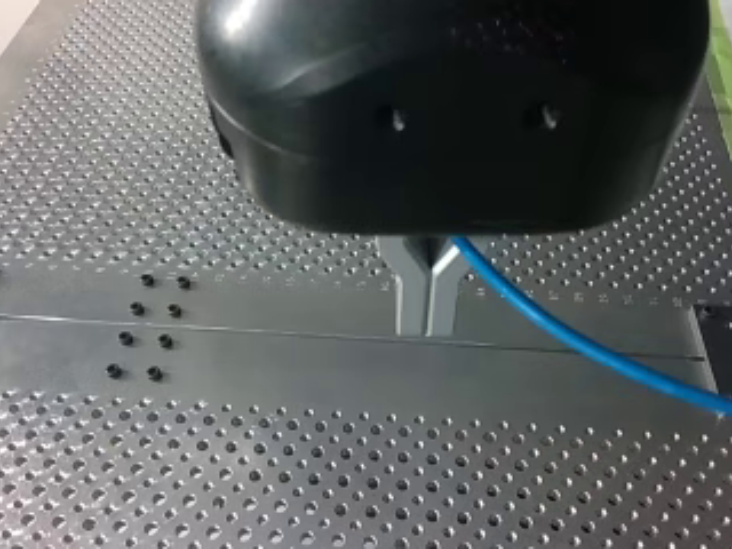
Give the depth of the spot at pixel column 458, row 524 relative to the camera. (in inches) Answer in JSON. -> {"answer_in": 17.5}
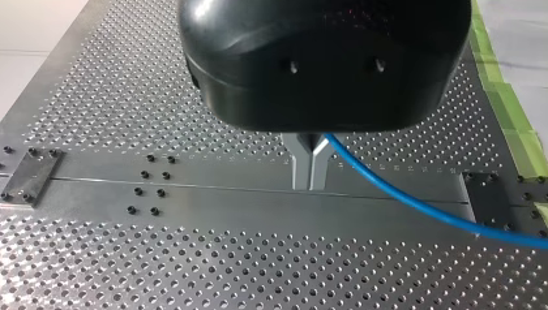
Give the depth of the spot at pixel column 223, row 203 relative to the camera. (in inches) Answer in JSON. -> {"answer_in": 20.8}
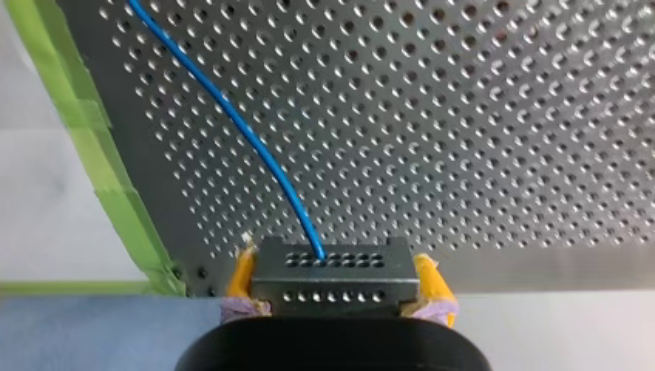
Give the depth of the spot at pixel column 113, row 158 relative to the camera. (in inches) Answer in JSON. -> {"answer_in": 16.3}
